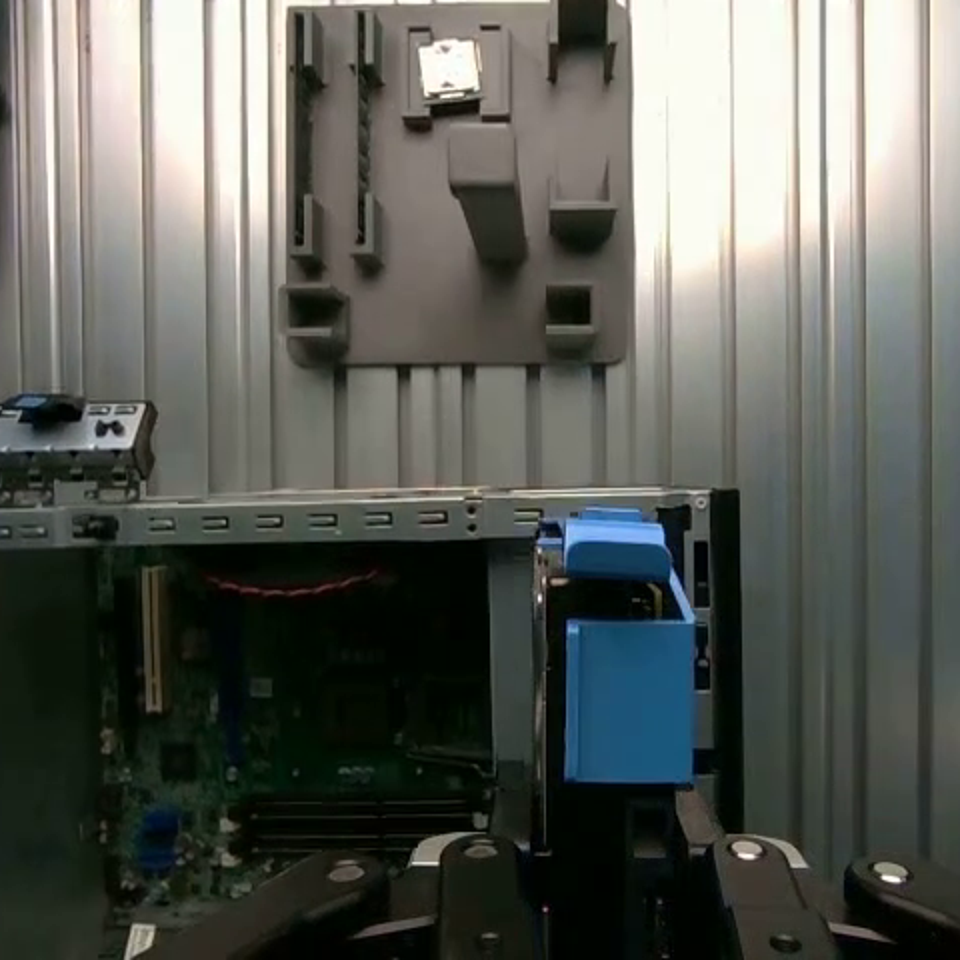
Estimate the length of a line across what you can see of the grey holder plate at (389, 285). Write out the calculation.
True size ~ 20.2 cm
Opposite edges: (291, 185), (631, 182)
Apparent size = sqrt((631 - 291)**2 + (185 - 182)**2) = 340 px
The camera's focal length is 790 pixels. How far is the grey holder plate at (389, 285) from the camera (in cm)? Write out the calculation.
Depth = focal length * true size / apparent size = 790 * 20.2 / 340 = 46.9 cm
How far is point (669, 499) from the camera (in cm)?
31.3
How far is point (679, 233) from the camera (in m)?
0.479
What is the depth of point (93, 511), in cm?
31.5
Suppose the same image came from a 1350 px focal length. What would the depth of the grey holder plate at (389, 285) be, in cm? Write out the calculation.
Depth = focal length * true size / apparent size = 1350 * 20.2 / 340 = 80.2 cm
